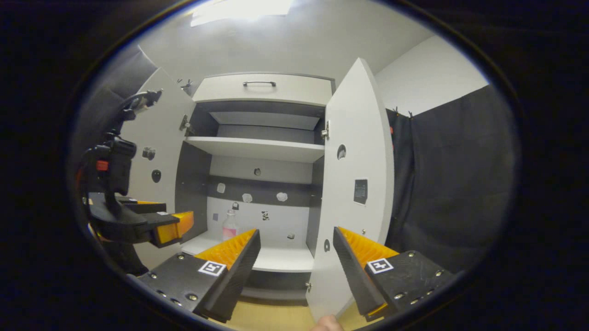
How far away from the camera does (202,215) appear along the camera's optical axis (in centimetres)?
54.4

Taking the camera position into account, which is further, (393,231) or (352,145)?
(393,231)

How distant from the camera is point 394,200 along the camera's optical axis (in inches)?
33.17

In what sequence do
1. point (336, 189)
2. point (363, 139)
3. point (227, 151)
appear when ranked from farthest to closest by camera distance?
point (227, 151)
point (336, 189)
point (363, 139)

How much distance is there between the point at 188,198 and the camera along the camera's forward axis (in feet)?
1.433

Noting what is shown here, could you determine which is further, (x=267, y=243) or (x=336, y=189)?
(x=267, y=243)

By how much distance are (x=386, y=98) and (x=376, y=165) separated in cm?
152.5

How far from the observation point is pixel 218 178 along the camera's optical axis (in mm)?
633

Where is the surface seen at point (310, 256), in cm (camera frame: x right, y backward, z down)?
(6.7, -53.3, 42.8)

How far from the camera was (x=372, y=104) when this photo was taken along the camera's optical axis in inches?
7.41

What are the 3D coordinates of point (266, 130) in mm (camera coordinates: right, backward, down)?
(-141, -693, -215)

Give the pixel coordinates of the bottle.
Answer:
(228, 225)

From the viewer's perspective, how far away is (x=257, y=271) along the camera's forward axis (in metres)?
0.450

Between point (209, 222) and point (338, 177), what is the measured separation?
643mm

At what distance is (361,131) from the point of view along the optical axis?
0.229 meters

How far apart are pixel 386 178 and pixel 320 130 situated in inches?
16.40

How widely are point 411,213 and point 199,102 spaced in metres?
1.417

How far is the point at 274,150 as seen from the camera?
0.500m
